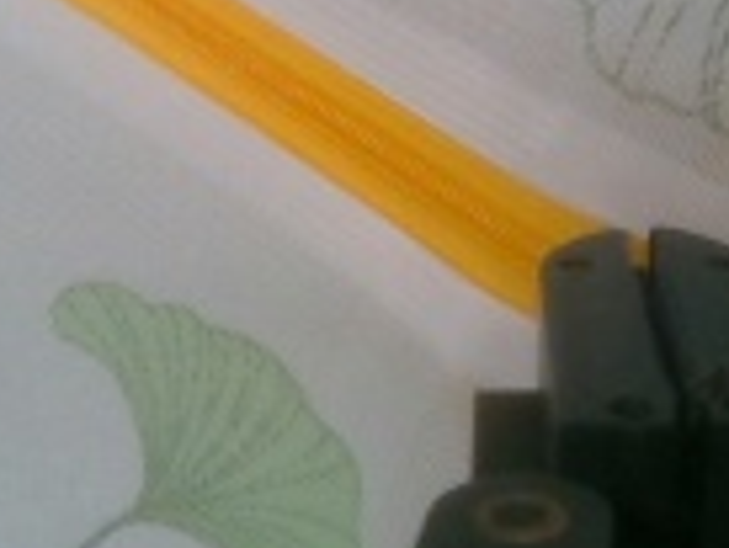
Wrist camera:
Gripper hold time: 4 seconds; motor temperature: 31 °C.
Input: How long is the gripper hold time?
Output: 4 seconds
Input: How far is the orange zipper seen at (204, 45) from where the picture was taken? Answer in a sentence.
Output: Seen from the camera, the orange zipper seen at (204, 45) lies at a depth of 149 millimetres.
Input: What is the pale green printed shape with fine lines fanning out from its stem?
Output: It is a fan-shaped leaf that looks like a ginkgo leaf.
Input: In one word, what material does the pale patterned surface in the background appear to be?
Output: Fabric
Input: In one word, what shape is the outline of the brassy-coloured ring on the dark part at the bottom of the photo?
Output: Oval
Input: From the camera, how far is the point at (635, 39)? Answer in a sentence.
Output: The point at (635, 39) is at a depth of 119 millimetres.
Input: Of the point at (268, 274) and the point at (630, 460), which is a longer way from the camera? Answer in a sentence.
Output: Between the point at (268, 274) and the point at (630, 460), the one lying at greater depth is the point at (268, 274).
